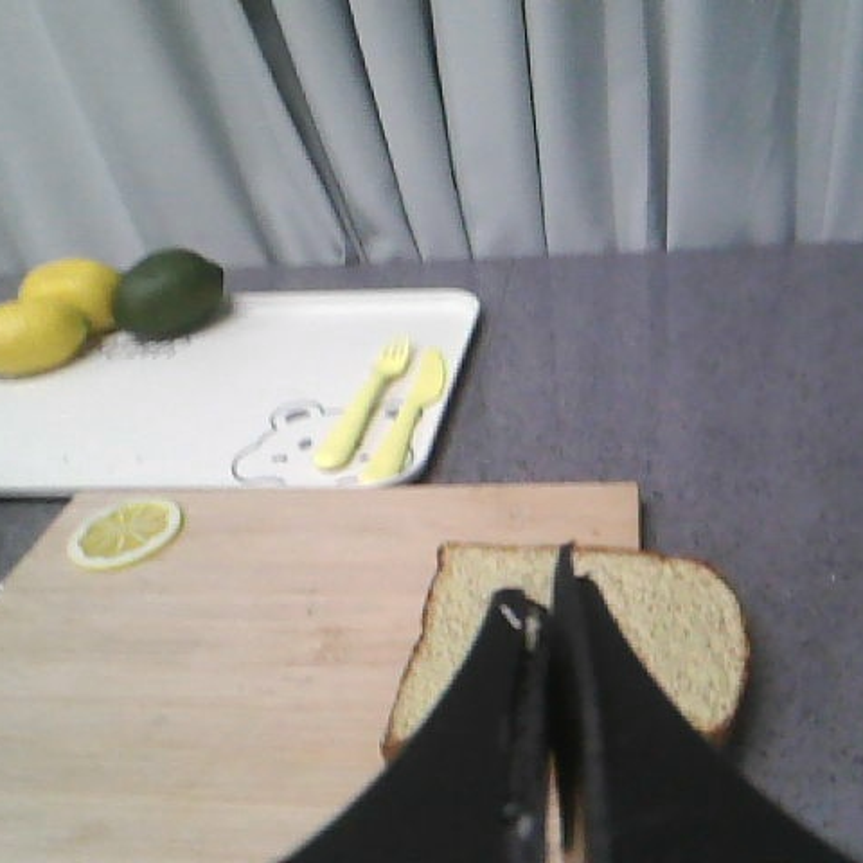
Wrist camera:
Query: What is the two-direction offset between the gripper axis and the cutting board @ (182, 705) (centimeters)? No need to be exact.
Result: 16 to the left, 18 down
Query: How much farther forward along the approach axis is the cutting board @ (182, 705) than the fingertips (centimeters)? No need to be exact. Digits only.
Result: 22
